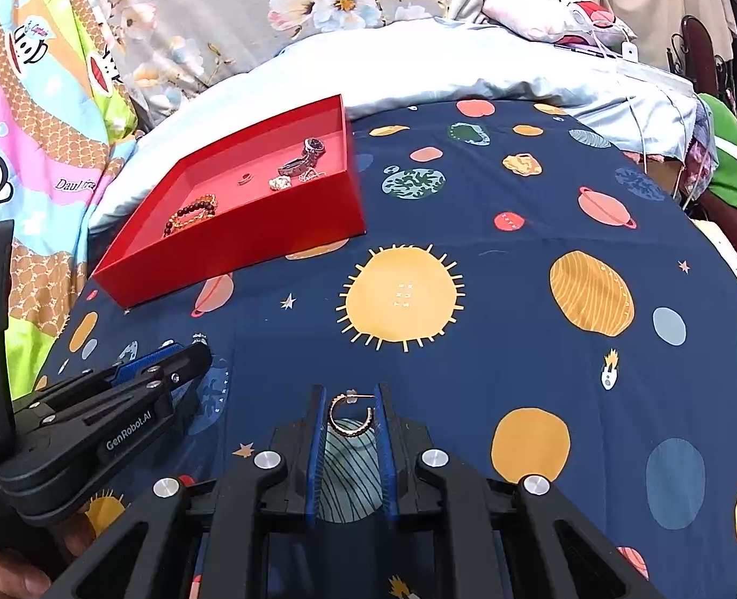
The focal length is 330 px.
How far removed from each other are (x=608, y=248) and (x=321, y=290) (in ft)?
0.606

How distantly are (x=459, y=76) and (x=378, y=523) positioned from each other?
48.0 cm

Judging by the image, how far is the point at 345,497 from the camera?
120 millimetres

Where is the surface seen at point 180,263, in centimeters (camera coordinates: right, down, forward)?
(-14.4, -2.9, 22.5)

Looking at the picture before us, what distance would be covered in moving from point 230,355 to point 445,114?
0.347 metres

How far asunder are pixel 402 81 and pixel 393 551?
1.655ft

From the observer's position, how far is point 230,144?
0.378 meters

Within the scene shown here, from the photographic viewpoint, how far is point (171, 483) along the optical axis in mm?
58

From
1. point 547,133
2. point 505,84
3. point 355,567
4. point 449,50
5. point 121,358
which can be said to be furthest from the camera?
point 449,50

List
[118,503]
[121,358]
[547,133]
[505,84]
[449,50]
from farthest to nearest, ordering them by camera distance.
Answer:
1. [449,50]
2. [505,84]
3. [547,133]
4. [121,358]
5. [118,503]

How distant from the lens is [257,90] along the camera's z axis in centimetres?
65.5

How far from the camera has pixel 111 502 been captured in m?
0.130

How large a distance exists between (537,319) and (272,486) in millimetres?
140

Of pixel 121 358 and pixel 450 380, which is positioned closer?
pixel 450 380

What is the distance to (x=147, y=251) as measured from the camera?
0.692 ft

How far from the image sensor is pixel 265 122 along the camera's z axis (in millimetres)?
365

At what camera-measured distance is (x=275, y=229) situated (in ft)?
0.701

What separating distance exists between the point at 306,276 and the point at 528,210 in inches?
6.19

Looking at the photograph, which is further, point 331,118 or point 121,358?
point 331,118

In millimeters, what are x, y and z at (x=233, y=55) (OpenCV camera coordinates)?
(-457, -869, 865)

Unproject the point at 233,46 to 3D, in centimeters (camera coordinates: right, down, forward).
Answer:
(-45.0, -88.8, 83.6)

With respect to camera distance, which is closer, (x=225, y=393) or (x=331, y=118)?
(x=225, y=393)

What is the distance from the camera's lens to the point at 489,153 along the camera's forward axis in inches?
10.50
